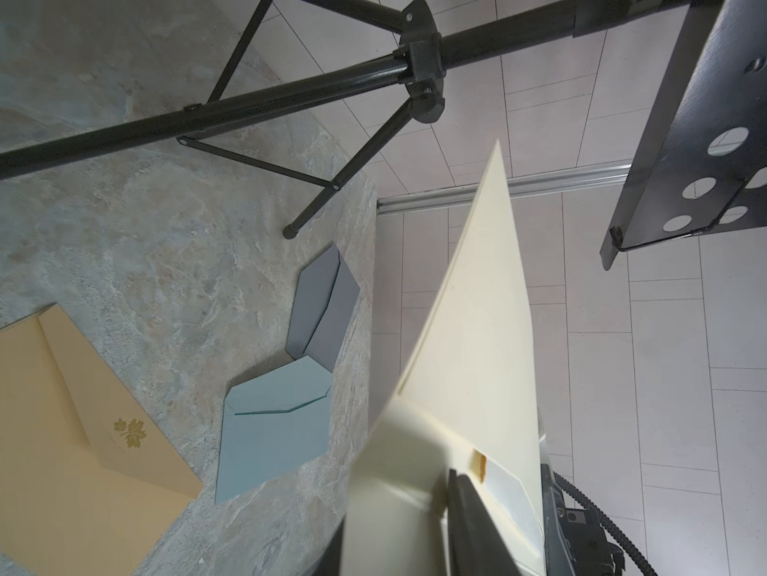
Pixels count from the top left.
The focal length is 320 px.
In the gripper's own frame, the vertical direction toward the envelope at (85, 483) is down.
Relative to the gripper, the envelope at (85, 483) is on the left.
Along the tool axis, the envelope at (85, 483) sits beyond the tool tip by 0.11 meters.
